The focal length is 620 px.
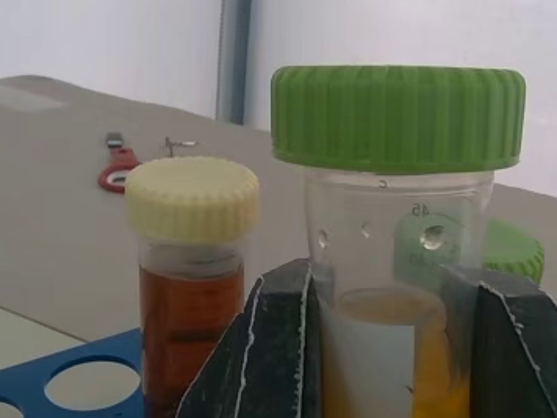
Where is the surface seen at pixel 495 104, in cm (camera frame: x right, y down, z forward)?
(2.5, -1.2, 6.8)

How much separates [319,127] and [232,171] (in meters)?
0.09

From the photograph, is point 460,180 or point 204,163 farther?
point 204,163

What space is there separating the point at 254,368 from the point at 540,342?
0.03 metres

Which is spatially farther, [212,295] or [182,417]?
[212,295]

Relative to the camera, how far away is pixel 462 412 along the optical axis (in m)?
0.08

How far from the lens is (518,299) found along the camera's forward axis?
7.5 cm

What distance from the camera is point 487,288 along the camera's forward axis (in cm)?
7.9

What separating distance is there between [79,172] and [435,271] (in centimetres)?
43.7

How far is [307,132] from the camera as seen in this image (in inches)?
2.84

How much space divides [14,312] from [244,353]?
0.846 feet

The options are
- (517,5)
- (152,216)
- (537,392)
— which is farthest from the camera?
(517,5)

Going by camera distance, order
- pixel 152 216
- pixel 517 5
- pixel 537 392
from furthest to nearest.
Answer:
pixel 517 5, pixel 152 216, pixel 537 392

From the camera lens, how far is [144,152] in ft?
1.76

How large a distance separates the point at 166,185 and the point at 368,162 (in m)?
0.09

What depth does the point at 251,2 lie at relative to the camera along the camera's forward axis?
2.973 ft

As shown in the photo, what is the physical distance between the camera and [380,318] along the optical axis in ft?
0.25

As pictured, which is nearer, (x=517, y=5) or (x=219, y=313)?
(x=219, y=313)

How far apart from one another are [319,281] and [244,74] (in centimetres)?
88.3

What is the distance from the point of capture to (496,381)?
7.3 centimetres

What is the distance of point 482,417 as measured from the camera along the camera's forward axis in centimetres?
7.8

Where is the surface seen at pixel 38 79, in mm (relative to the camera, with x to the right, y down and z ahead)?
(-303, -165, 807)

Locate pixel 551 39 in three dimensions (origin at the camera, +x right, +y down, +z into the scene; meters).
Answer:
(0.340, -0.210, 0.728)
